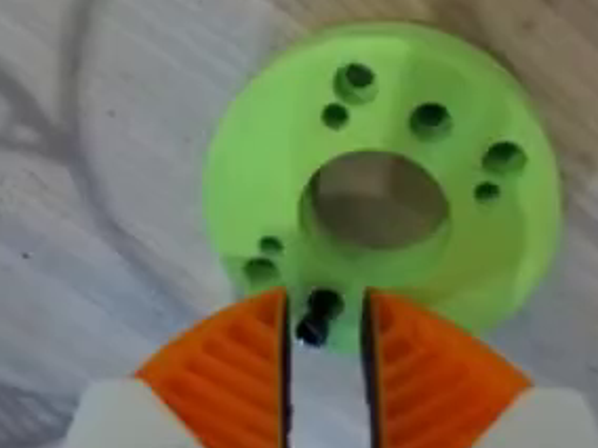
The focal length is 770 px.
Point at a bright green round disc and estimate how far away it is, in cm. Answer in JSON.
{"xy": [380, 87], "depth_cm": 17.2}
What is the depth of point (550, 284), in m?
0.212
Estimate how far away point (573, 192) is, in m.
0.197
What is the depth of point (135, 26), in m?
0.195
